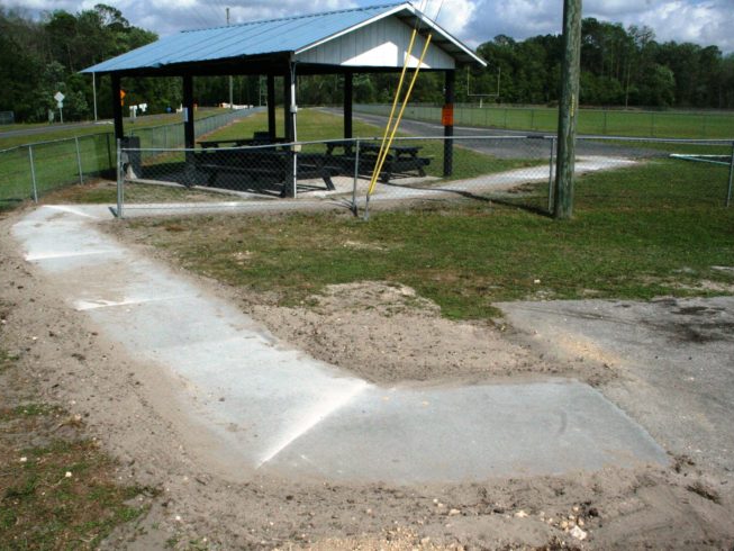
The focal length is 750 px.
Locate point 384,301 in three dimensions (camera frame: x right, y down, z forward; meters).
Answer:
(0.19, 0.28, 7.91)

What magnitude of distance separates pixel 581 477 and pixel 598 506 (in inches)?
12.2

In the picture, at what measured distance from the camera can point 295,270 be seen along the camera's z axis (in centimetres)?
928

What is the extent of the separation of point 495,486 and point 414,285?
175 inches

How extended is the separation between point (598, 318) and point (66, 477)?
5.17 meters

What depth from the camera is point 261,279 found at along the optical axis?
8797 mm

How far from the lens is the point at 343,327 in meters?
7.05

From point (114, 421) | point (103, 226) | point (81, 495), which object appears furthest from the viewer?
point (103, 226)

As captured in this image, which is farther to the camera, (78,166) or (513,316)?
(78,166)

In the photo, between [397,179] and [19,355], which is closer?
[19,355]

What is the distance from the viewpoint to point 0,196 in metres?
15.3

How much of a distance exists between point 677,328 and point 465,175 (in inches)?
503

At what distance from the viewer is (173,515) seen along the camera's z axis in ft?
13.0

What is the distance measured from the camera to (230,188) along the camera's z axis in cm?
1706

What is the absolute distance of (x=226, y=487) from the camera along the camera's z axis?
167 inches

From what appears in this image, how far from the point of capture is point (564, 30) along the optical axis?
12596mm

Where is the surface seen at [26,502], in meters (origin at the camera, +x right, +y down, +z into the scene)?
(-1.85, 1.23, 4.03)

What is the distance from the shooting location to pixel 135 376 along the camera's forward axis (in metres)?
5.89

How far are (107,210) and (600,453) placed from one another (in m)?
10.9

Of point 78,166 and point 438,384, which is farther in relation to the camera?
point 78,166

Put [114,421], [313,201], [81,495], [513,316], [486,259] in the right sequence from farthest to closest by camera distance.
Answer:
[313,201] → [486,259] → [513,316] → [114,421] → [81,495]

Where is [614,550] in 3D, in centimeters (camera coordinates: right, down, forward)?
(122, 136, 376)

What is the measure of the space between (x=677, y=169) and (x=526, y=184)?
20.8 feet
